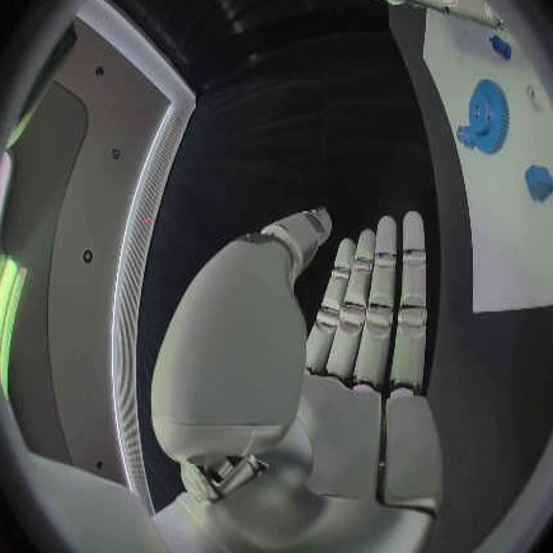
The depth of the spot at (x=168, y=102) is 939 millimetres.
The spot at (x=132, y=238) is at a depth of 863 millimetres.
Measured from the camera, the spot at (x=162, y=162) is 931 millimetres away.
